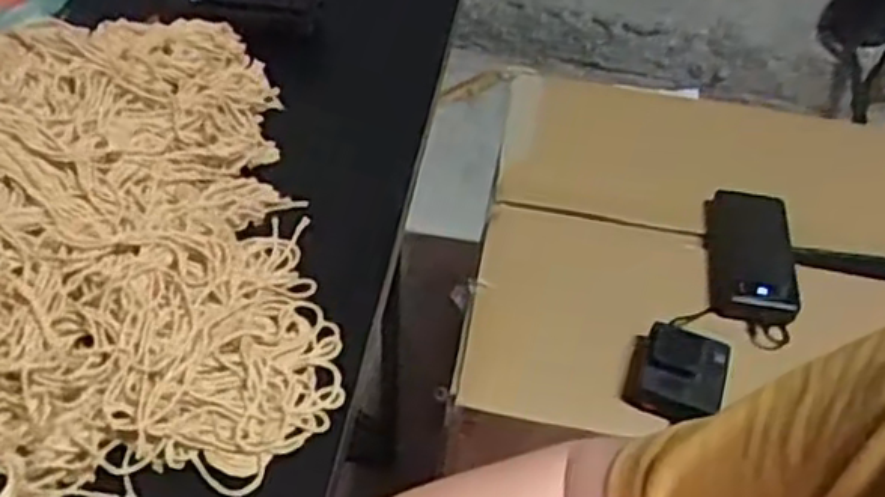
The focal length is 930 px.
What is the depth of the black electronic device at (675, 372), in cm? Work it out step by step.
Endpoints: (629, 362), (724, 390)
True span ≈ 8.7 cm
Span in pixels = √((724 - 629)² + (390 - 362)²) = 99 px
Distance = focal length × true span / span in pixels = 930 × 8.7 / 99 = 81.7 cm
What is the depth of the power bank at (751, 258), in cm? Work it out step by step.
Endpoints: (745, 193), (756, 324)
True span ≈ 13.2 cm
Span in pixels = √((756 - 745)² + (324 - 193)²) = 131 px
Distance = focal length × true span / span in pixels = 930 × 13.2 / 131 = 93.7 cm
